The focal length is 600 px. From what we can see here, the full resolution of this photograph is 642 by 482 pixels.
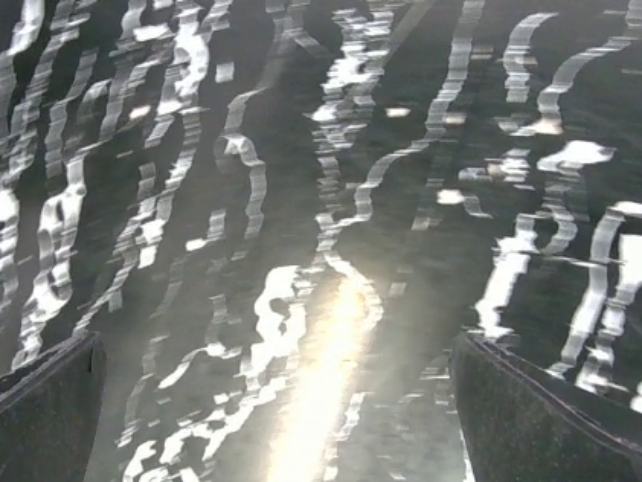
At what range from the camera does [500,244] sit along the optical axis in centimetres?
26.2

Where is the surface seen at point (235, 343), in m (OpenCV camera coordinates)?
(-0.044, 0.053, 0.304)

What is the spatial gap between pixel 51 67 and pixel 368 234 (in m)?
0.244

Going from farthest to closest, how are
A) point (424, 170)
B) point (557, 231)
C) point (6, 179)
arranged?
point (6, 179) > point (424, 170) > point (557, 231)

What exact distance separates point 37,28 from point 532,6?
12.10 inches

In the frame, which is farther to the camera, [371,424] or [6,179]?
[6,179]

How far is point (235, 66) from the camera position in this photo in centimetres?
32.5

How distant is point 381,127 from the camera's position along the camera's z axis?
289 millimetres

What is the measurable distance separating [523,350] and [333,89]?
15.2 cm

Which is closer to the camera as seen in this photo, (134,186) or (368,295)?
(368,295)

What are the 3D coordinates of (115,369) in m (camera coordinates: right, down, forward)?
(-0.118, 0.074, 0.331)

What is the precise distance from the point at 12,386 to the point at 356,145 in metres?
0.216

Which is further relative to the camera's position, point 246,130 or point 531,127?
point 246,130

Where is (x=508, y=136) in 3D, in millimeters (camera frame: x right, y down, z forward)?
(81, -45, 267)

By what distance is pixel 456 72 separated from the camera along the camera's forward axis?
10.98 inches

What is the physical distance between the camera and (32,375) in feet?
0.352

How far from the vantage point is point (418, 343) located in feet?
0.884

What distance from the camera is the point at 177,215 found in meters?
0.328

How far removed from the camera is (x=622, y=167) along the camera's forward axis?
24.8 centimetres

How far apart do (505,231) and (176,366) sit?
7.14 inches

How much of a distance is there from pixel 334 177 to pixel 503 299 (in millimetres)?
98

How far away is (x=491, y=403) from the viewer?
122mm

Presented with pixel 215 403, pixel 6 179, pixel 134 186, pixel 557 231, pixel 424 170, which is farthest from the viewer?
pixel 6 179
